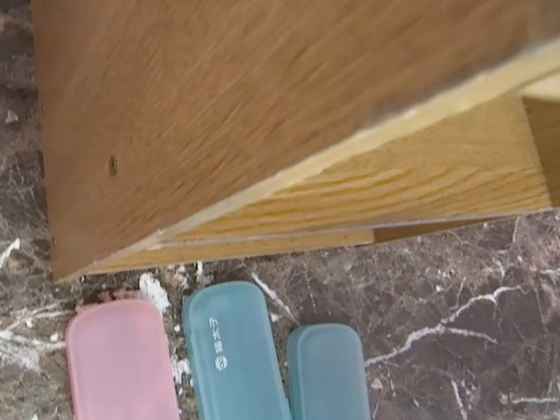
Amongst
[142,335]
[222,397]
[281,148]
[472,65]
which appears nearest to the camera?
[472,65]

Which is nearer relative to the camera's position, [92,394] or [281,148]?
[281,148]

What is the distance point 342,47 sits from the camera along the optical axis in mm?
85

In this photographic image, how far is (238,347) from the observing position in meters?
0.378

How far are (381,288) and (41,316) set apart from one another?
342 millimetres

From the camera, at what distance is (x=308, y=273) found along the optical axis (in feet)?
1.506

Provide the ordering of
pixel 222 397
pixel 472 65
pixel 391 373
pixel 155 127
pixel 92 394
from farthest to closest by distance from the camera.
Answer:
1. pixel 391 373
2. pixel 222 397
3. pixel 92 394
4. pixel 155 127
5. pixel 472 65

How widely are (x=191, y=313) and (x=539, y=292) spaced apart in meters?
0.491

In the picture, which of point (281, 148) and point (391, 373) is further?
point (391, 373)

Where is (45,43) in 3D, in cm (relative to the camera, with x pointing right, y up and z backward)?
(-17.0, 11.5, -30.0)

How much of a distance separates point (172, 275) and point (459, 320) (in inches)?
13.66

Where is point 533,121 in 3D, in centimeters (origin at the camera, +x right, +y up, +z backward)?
(16.8, 5.8, -37.3)

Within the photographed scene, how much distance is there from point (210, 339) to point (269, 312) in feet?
0.255

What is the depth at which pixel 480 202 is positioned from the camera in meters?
0.326

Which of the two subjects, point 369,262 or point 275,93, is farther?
point 369,262

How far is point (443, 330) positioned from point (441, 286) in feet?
0.146

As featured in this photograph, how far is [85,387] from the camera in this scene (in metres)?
0.295

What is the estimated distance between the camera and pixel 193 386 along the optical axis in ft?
1.184

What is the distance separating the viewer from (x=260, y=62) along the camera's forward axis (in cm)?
10.3

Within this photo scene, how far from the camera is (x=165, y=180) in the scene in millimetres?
146

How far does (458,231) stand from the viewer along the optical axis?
60.3 cm

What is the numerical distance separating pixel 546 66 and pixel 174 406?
33.1 centimetres

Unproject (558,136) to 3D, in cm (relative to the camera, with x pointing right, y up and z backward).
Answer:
(17.7, 4.6, -36.2)
